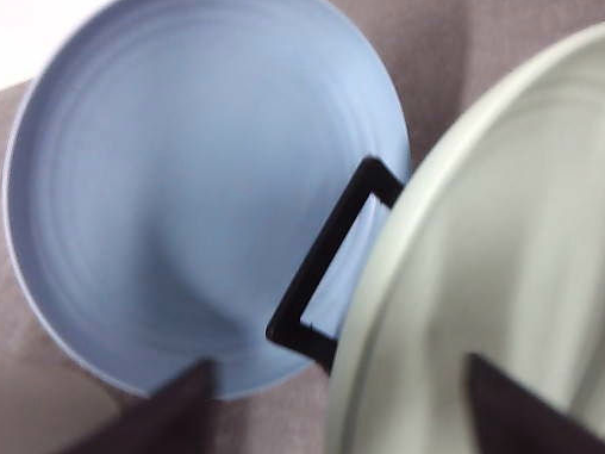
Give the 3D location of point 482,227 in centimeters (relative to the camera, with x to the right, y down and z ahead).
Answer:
(5.0, 0.0, 14.6)

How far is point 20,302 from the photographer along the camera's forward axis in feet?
1.631

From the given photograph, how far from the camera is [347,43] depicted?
0.271m

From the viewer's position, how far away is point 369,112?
291 mm

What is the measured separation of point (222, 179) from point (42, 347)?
0.920ft

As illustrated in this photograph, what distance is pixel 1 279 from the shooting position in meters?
0.526

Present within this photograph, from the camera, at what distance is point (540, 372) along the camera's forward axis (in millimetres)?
183

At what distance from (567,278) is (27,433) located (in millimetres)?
263

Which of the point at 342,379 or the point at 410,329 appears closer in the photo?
the point at 342,379

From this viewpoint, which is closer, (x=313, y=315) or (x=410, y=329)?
(x=410, y=329)

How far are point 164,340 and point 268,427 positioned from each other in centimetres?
10.0

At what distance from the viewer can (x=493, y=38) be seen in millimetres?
346

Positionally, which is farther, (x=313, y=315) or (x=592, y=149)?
(x=313, y=315)

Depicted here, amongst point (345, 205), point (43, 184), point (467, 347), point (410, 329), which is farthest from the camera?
point (345, 205)

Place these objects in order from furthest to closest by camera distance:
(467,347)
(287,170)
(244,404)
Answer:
(244,404) > (287,170) > (467,347)

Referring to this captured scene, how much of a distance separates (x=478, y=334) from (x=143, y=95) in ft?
0.579

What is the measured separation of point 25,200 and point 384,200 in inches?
6.49

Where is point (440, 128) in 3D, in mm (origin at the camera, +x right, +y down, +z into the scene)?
(88, -63, 341)

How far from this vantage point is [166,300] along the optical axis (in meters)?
0.268

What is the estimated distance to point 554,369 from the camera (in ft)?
0.615

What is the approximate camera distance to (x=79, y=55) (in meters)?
0.220

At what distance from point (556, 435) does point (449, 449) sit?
7.7 centimetres

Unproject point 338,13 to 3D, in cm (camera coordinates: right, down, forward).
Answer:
(1.7, -10.1, 25.8)
